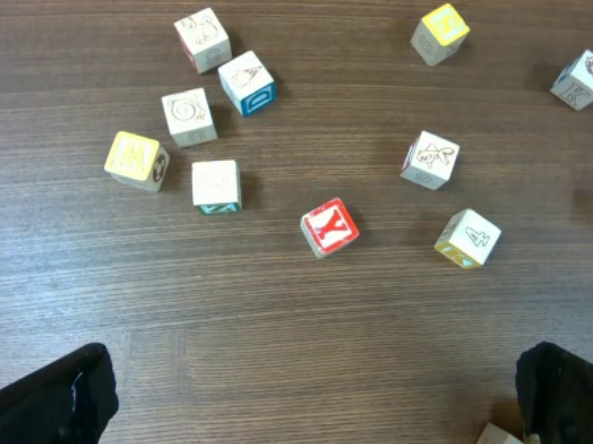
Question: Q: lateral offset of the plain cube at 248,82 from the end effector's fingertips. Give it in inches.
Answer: Left: 2.1 in.

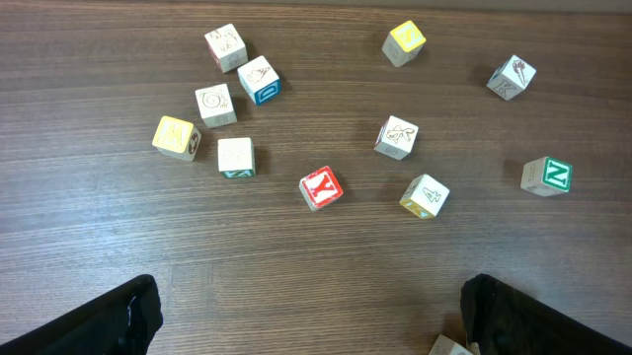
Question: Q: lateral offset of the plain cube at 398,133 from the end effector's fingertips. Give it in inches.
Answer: Right: 3.1 in.

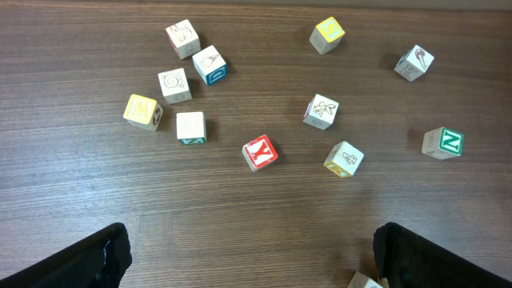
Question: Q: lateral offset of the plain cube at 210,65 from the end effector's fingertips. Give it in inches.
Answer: Left: 2.1 in.

